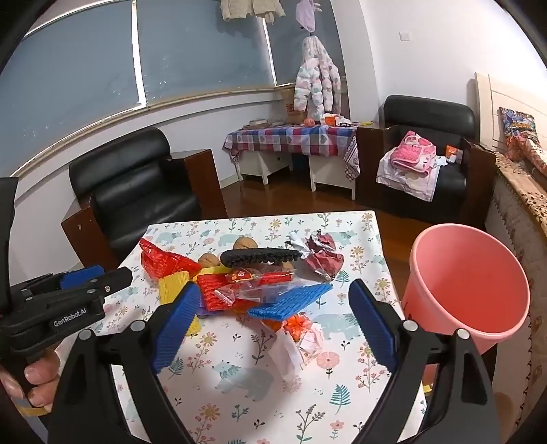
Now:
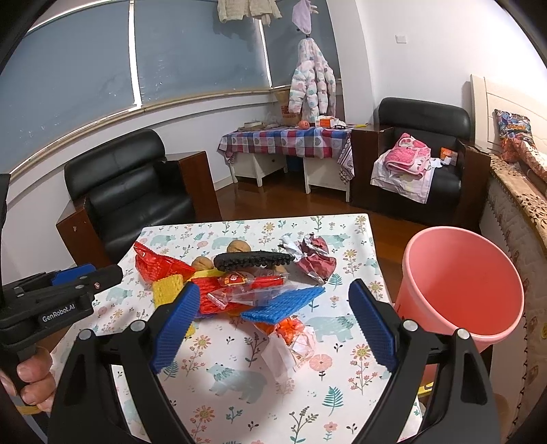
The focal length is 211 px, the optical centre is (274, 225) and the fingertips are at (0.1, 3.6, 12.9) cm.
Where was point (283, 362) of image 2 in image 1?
[290, 360]
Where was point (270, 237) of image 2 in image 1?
[276, 234]
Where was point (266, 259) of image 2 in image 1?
[274, 255]
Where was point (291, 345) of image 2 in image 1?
[299, 343]
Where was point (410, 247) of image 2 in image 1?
[416, 245]
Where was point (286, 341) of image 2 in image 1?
[293, 338]
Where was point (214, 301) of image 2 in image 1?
[221, 297]
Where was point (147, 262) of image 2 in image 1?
[153, 259]
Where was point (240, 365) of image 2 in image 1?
[247, 362]
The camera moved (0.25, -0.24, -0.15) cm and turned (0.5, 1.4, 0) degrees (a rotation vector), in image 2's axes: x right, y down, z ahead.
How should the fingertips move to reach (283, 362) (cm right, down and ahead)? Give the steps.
Match in image 1: (290, 360)
Lens distortion: too large to triangulate
Depth ≈ 15.8 cm
Right of the camera ≈ 0.8 cm
Down from the camera ≈ 12.2 cm
Offset = (right, down, depth) - fingertips = (0.8, 12.2, 15.8) - (0.1, 3.6, 12.9) = (0.7, 8.6, 2.9) cm
Would the fingertips close on that exact spot? no
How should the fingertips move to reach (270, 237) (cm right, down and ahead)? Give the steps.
Match in image 1: (276, 234)
Lens distortion: small
With the camera's turn undone = (276, 234) rotated by (-0.5, -1.4, 0) degrees = (271, 236)
Parallax in x = 271 - 270 = 1 px, too small to triangulate
Depth ≈ 38.9 cm
Right of the camera = (x - centre x) * depth / focal length = (270 - 274) * 38.9 / 211 = -0.7 cm
Down from the camera = (y - centre y) * depth / focal length = (237 - 225) * 38.9 / 211 = 2.2 cm
Offset = (right, down, depth) - fingertips = (-0.7, 2.2, 38.9) - (0.1, 3.6, 12.9) = (-0.8, -1.4, 26.0) cm
Would the fingertips close on that exact spot? no
